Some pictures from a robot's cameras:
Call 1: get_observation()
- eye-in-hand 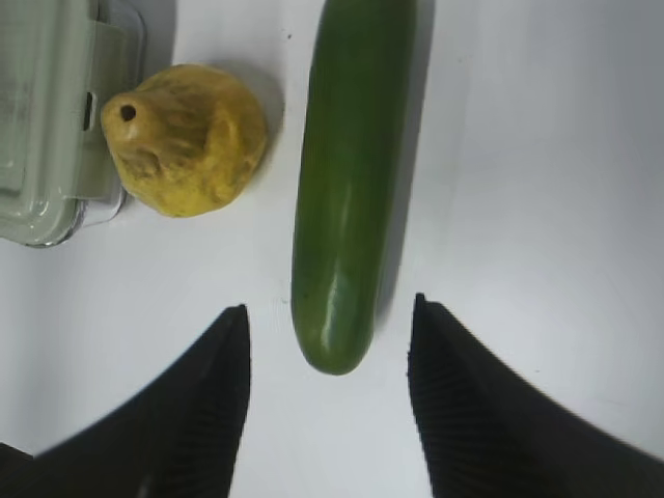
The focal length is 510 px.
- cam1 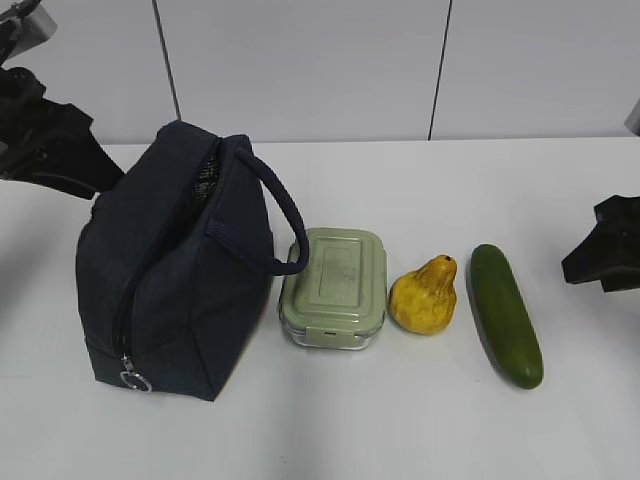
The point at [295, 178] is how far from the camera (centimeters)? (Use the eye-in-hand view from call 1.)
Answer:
25.8
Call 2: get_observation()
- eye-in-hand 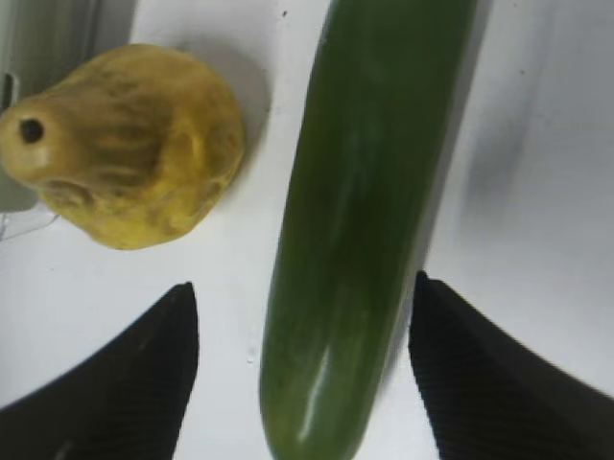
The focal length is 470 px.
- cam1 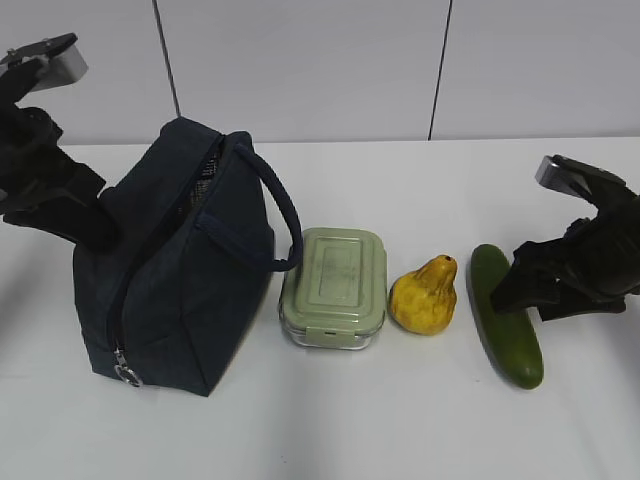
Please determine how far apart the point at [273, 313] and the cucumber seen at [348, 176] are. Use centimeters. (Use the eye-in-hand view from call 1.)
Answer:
10.0
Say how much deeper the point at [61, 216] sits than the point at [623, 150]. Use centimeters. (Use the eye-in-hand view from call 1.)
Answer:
4.8
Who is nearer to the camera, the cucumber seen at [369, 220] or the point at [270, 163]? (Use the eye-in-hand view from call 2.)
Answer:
cucumber seen at [369, 220]
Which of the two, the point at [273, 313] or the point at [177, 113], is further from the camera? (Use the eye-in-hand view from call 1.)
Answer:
point at [273, 313]
